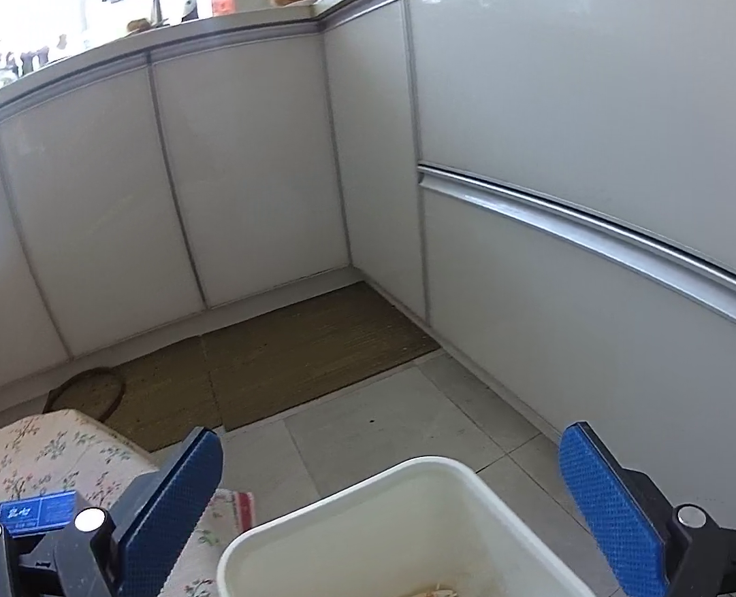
What distance is pixel (429, 498) from the camera at in inches? Reply in plain English. 13.3 inches or so.
Pixel (492, 452) and pixel (273, 547): which is further from the camera? Reply in plain English. I think pixel (492, 452).
What's the as-the-crow-flies distance from pixel (651, 136) to pixel (429, 498) in inches? Reply in plain English. Best guess: 15.0 inches.
Please report the distance between the lens and pixel (341, 18). Answer in inches. Reply in plain English. I'd say 29.1 inches.
Judging from the image, how far is pixel (273, 547) from pixel (225, 440) in inches? Reply in plain English. It's about 19.1 inches.
What distance separates pixel (225, 440) from the camera in inches? Reply in plain English. Somewhere near 28.6 inches.
Can you tell how far pixel (532, 586) is from the camera in inches? Reply in plain English. The depth is 10.0 inches.
Estimate depth: pixel (651, 136). Answer in inches. Reply in plain English. Estimated at 11.5 inches.
